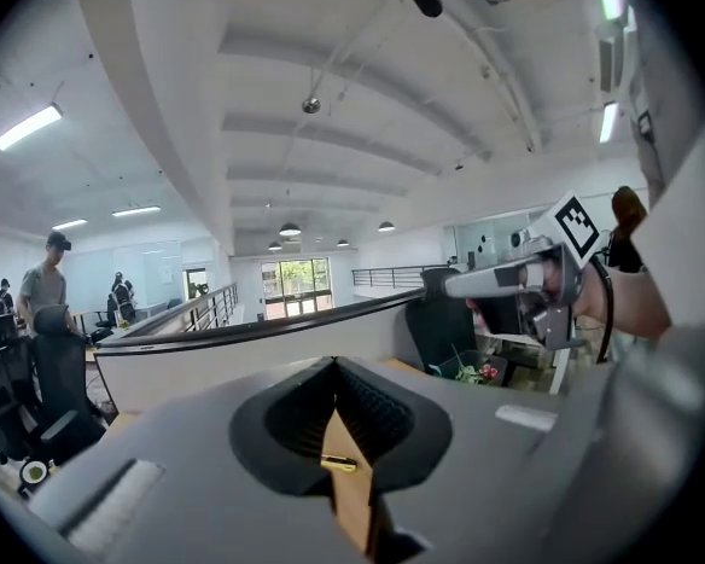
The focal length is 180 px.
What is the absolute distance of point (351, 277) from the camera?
25.910ft

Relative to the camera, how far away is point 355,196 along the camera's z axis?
18.752 feet

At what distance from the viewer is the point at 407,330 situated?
0.998 m

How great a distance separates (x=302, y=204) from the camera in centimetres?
535.6

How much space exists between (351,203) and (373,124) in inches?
136.75

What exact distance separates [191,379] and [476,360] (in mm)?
1376

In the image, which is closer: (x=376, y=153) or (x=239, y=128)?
(x=239, y=128)

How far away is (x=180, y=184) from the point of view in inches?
46.05

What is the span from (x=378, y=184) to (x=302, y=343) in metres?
5.773

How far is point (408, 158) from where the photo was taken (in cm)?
399.7

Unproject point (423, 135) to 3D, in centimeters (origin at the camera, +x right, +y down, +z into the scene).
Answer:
(154.8, -306.9, 310.6)

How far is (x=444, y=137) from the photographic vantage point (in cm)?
309.1

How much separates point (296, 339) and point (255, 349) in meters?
0.162

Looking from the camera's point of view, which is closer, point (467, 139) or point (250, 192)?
point (467, 139)

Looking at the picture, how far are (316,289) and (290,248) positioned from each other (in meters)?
2.099

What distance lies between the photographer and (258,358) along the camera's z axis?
2.011 feet

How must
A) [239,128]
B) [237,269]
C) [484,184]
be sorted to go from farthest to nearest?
[237,269], [484,184], [239,128]

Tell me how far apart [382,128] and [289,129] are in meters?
1.758

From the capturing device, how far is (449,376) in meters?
0.853

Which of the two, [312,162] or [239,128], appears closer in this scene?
[239,128]

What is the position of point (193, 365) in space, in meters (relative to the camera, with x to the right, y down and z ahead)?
(-0.557, 0.306, 0.486)

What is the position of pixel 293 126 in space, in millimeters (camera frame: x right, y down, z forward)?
(-994, -2746, 2489)

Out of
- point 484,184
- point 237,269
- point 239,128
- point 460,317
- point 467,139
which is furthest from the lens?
point 237,269
